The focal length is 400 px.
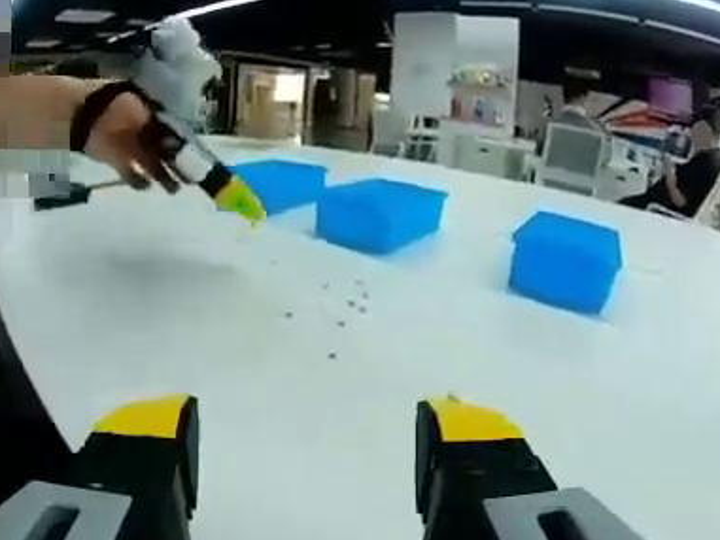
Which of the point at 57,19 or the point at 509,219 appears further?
the point at 57,19

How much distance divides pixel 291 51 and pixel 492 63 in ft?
7.608

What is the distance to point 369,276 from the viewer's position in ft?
1.309

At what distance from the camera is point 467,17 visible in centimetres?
373.2

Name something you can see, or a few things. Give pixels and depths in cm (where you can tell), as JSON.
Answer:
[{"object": "bins", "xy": [384, 214], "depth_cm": 44.3}, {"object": "resistors", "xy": [350, 303], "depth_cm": 34.5}, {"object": "table", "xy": [675, 401]}]

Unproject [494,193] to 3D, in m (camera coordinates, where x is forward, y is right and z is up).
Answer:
(0.875, 0.314, 0.168)

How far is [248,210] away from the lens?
13.14 inches

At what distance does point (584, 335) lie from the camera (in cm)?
31.5

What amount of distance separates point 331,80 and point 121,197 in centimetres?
418.3

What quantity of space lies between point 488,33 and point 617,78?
1.788 meters

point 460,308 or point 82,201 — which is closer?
point 460,308

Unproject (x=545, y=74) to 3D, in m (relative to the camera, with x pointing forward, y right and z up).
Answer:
(3.988, 2.311, 2.226)

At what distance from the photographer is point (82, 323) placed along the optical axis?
0.817 ft

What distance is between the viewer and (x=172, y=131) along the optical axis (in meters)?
0.288

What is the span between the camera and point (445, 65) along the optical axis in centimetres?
408.7

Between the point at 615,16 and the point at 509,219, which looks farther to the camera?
the point at 615,16

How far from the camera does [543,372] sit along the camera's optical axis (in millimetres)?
264
